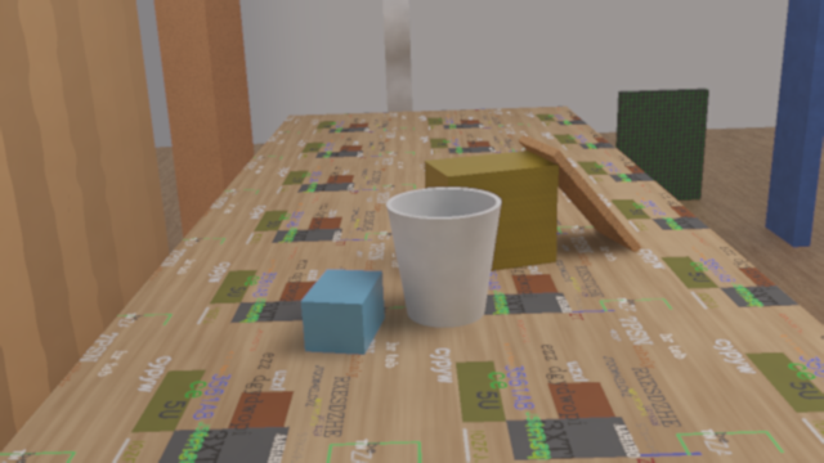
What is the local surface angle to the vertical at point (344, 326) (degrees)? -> 0
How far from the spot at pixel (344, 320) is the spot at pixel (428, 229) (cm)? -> 8.3
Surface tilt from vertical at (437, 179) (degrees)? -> 1
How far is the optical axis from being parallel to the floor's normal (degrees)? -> 72
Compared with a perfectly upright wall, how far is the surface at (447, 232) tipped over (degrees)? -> 8
